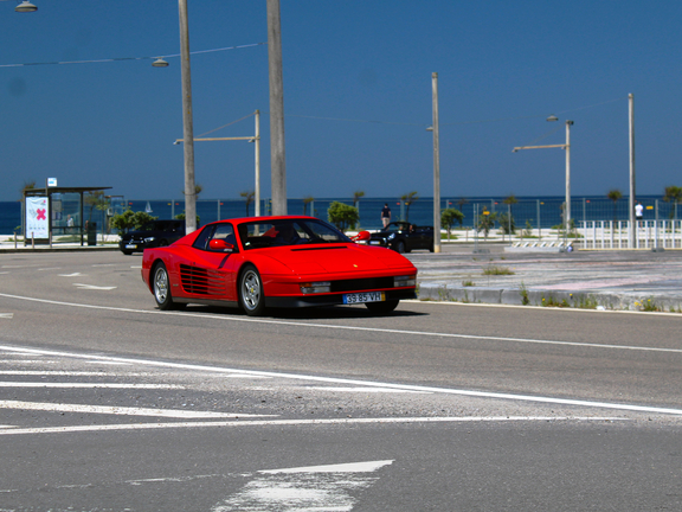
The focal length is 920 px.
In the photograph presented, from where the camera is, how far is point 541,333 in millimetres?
10477

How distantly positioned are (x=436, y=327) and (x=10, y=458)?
264 inches

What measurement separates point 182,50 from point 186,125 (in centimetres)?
211

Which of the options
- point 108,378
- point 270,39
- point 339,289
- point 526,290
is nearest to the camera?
point 108,378

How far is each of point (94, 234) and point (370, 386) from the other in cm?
4119

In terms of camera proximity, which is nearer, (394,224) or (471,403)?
(471,403)

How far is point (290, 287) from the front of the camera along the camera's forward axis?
1191 cm

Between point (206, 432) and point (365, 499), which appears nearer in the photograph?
point (365, 499)

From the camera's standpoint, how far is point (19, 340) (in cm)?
1024

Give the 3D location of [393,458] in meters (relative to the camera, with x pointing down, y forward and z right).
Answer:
(1.12, 5.10, 0.29)

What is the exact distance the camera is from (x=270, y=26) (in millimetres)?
18986

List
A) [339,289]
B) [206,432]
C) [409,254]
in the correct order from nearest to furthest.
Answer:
[206,432], [339,289], [409,254]

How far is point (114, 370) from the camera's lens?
26.5ft

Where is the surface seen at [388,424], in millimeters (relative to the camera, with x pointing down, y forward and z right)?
(1096, 5949, 311)

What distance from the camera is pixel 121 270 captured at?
25734 millimetres

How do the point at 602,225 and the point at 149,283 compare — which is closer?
the point at 149,283

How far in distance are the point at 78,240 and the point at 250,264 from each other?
36.7m

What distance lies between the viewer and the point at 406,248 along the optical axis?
114 ft

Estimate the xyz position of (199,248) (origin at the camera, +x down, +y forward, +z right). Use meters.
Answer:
(-0.12, 13.80, -2.14)

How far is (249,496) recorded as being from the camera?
14.4ft

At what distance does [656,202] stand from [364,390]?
27957mm

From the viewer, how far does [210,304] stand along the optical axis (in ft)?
43.5

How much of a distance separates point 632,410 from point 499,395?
1003mm
